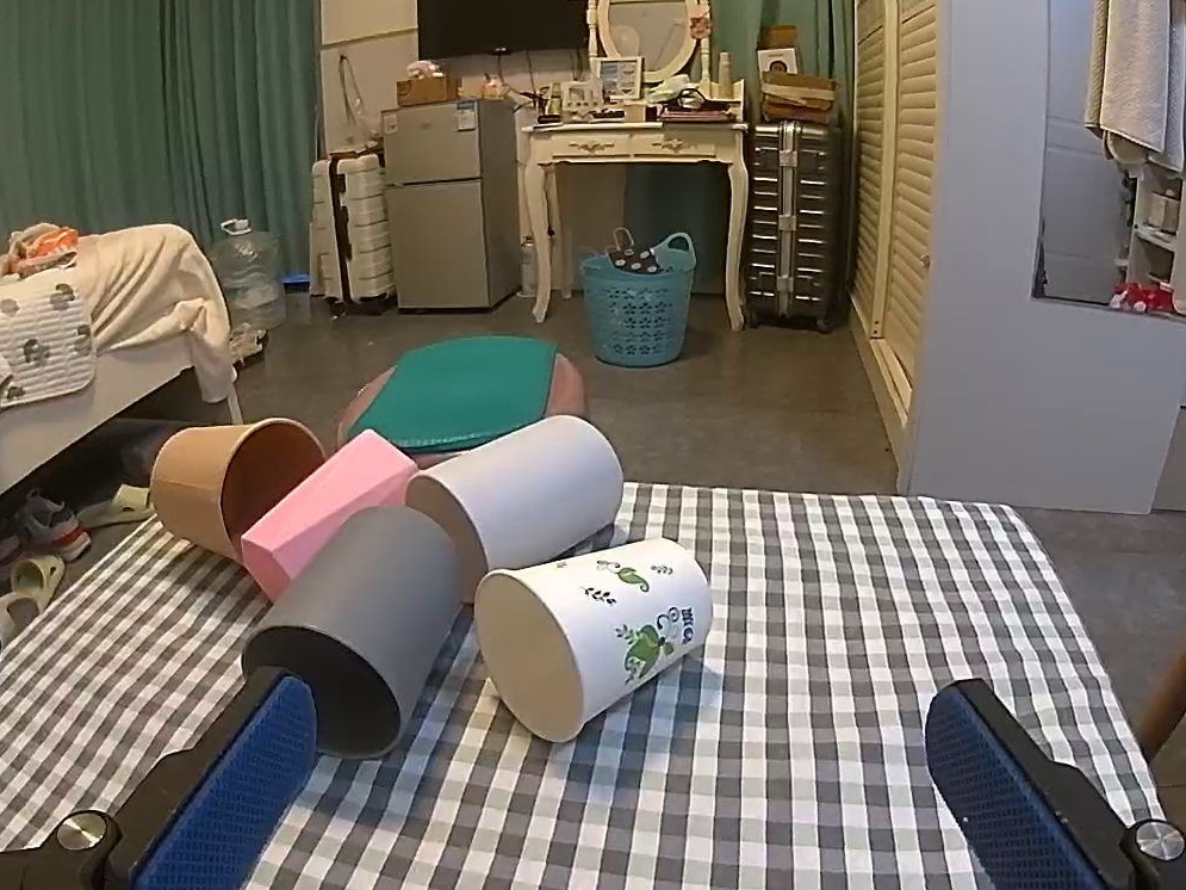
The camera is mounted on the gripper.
The actual length of the white printed cup near (575, 634) is close to 95 millimetres.
The white printed cup near (575, 634) has a width of 58 millimetres.
For the teal cushion versus the white printed cup near (575, 634), closer to the camera is the white printed cup.
Of the tan cup near (217, 477) and the light grey cup near (362, 623), the one farther from the camera is the tan cup.
